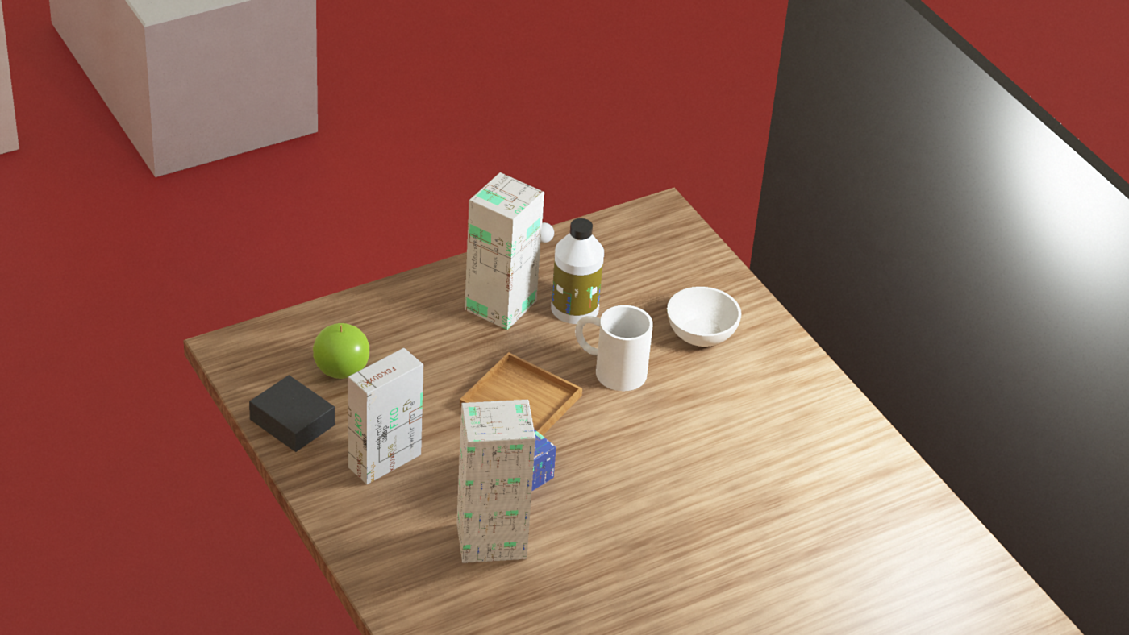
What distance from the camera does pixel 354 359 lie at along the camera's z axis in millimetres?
3050

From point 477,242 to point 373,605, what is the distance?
55.3 cm

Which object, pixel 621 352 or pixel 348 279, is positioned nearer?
pixel 621 352

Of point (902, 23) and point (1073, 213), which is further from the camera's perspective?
point (902, 23)

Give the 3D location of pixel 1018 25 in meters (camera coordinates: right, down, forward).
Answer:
(1.037, -0.667, 5.384)

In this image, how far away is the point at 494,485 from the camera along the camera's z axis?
109.25 inches

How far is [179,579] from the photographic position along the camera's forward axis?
3987 millimetres

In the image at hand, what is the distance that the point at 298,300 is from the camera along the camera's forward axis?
4534 millimetres

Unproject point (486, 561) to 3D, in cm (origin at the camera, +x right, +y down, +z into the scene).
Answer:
(-9.4, 29.6, 286.1)

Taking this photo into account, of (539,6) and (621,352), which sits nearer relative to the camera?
(621,352)

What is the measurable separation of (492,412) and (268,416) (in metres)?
0.365

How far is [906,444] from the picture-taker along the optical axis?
3.058 m

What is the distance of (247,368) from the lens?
121.74 inches

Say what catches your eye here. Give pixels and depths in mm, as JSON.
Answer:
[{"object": "bowl", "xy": [703, 315], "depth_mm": 3213}]

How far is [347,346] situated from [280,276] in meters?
1.568

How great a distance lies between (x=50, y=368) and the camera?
4.354 metres

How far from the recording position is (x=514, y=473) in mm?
2766

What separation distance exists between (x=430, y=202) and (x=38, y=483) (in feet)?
3.467
